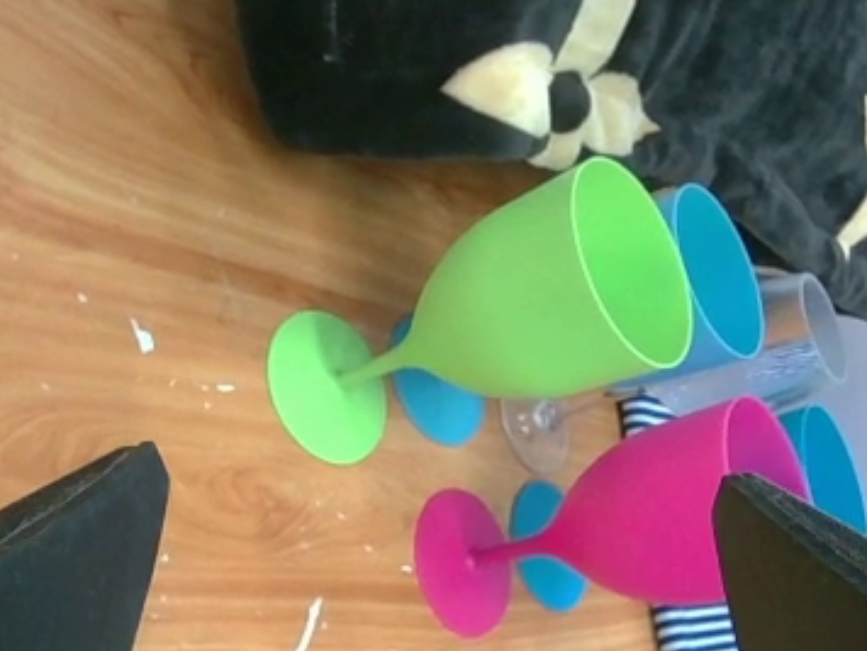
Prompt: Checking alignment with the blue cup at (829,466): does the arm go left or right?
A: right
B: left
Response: A

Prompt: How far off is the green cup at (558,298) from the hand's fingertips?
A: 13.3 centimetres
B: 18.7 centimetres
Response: B

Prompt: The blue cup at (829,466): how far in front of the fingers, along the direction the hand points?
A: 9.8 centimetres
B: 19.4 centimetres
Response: B

